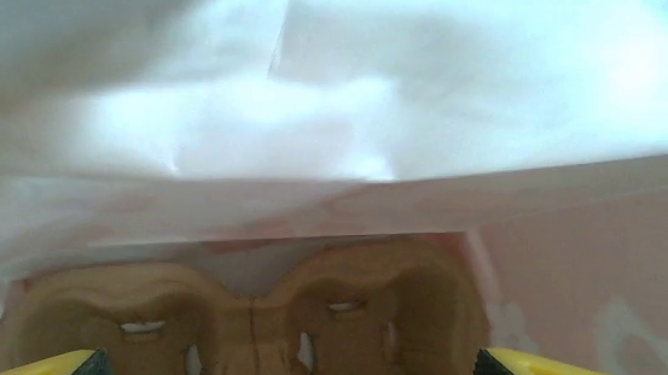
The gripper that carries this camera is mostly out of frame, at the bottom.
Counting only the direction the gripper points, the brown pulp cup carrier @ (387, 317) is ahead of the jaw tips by 13 cm.
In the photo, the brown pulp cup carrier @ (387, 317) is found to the right of the gripper.
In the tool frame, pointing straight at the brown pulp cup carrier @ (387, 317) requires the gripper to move down.
